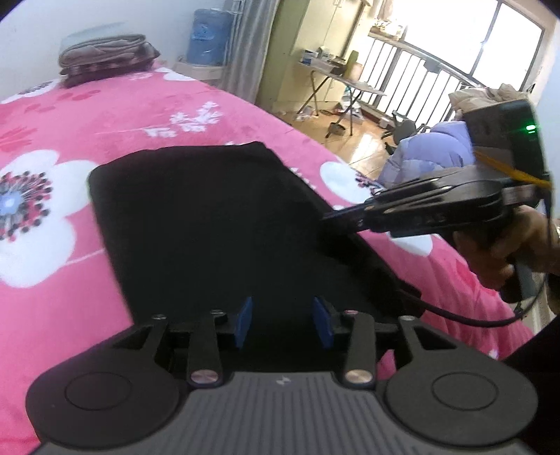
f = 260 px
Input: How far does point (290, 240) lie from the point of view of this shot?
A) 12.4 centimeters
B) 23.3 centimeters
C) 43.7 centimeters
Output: B) 23.3 centimeters
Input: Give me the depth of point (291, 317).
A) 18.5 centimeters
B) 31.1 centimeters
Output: A) 18.5 centimeters
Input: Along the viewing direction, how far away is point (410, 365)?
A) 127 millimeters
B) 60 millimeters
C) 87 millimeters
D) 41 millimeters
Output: B) 60 millimeters
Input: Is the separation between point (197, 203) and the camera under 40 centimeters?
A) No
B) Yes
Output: B) Yes
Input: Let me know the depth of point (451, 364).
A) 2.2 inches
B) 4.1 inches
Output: A) 2.2 inches
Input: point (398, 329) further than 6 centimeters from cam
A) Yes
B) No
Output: A) Yes
